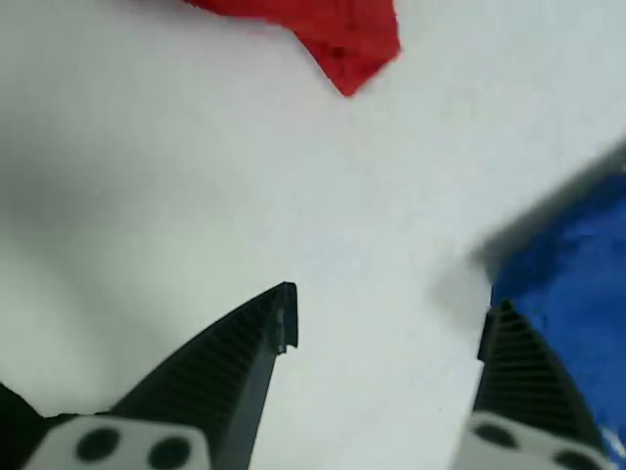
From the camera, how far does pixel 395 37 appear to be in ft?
0.607

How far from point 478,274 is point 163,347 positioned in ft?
0.573

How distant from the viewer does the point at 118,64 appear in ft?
0.627

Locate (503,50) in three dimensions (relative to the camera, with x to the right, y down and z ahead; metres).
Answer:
(0.078, -0.080, 0.191)

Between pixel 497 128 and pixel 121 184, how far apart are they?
0.584 ft

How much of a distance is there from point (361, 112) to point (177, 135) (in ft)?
0.278

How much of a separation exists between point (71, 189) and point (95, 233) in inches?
0.93

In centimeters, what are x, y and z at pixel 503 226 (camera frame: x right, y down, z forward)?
(9.1, -0.4, 22.2)

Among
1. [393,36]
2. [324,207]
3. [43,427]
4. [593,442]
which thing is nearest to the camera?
[593,442]

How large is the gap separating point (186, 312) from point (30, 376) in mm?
99

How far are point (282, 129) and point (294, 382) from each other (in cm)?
14.3

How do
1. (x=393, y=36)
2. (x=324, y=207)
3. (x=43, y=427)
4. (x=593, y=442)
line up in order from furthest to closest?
(x=43, y=427), (x=324, y=207), (x=393, y=36), (x=593, y=442)

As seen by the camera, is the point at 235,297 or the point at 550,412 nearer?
the point at 550,412

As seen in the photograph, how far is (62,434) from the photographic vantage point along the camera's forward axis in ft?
0.235

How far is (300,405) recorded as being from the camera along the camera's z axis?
10.27 inches

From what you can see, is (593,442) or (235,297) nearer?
(593,442)

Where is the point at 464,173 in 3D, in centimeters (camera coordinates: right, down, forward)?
(6.8, -3.0, 21.2)

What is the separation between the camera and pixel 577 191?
0.216 meters

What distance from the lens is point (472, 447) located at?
7.2cm

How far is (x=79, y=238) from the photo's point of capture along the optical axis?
8.66 inches

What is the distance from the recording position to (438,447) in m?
0.275

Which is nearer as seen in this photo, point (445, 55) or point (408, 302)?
point (445, 55)

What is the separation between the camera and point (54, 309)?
23.4 cm
